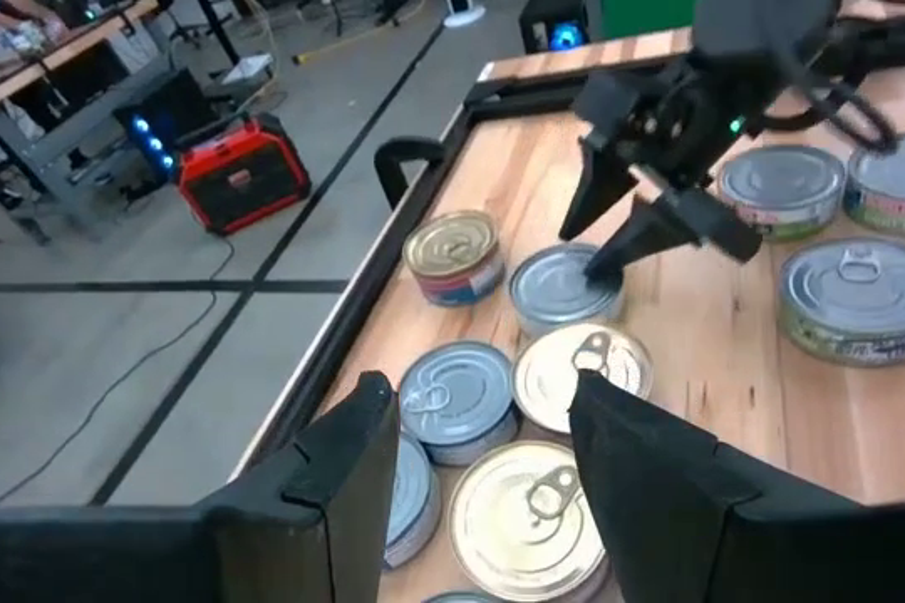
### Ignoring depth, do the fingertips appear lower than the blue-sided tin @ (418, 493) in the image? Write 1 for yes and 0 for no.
0.

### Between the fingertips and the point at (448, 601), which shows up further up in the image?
In the image, the fingertips appear further up.

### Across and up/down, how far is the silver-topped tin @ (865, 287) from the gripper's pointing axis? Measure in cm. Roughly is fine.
You'd move 25 cm right and 5 cm down.

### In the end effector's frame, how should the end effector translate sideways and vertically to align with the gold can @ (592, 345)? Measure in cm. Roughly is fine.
It's 9 cm right and 9 cm down in the gripper's frame.

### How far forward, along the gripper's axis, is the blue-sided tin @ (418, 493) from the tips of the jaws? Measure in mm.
That'd be 174 mm.

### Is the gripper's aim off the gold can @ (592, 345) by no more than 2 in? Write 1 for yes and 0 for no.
0

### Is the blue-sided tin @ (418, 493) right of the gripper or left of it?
The blue-sided tin @ (418, 493)? left.

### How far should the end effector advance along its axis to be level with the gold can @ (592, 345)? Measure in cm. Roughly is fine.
Still 23 cm.

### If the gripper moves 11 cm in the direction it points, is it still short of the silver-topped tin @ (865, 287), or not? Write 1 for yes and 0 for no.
1

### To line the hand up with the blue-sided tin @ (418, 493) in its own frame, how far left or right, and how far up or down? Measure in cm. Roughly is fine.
Move 2 cm left and 16 cm down.

